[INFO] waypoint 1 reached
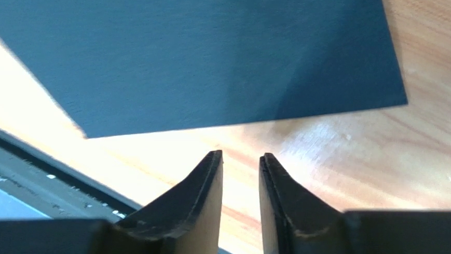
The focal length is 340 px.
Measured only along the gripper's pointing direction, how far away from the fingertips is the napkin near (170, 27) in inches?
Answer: The napkin near (170, 27) is 1.2 inches ahead.
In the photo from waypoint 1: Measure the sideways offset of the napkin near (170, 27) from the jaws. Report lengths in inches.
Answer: Close to 1.1 inches to the left.
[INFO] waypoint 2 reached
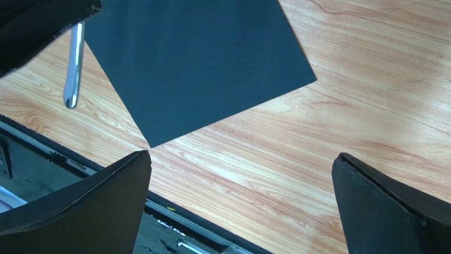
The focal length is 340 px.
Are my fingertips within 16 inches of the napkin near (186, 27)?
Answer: Yes.
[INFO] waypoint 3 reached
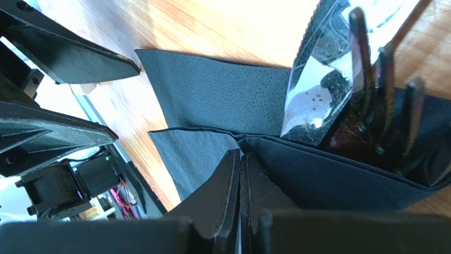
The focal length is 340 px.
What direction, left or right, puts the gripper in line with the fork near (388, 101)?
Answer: Right.
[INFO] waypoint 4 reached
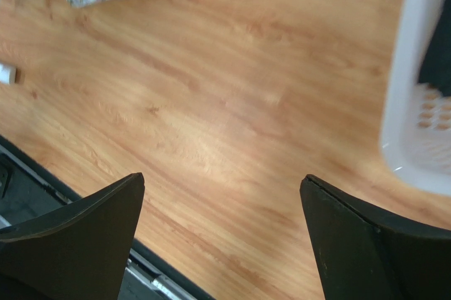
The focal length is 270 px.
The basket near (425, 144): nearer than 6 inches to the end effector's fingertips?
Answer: No.
